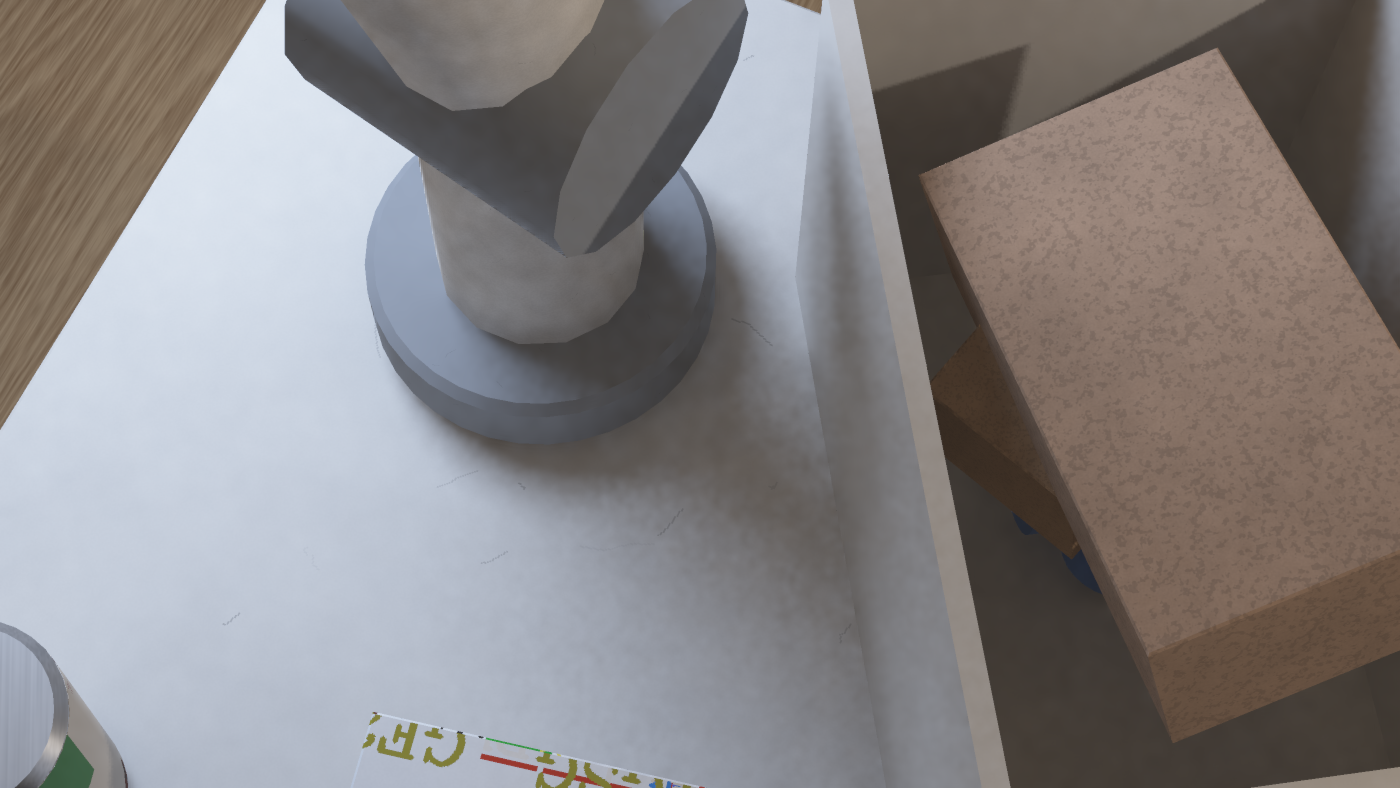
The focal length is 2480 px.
I need to know: is the box at [1192, 385] over 50 cm from the camera?
Answer: Yes
how far away is the spot at pixel [888, 647] from the camera in this shot
Answer: 88.6 cm
Report the depth value at the spot at pixel [680, 256].
Answer: 99.8 cm
Give me the depth of the spot at pixel [239, 433].
Answer: 100.2 cm
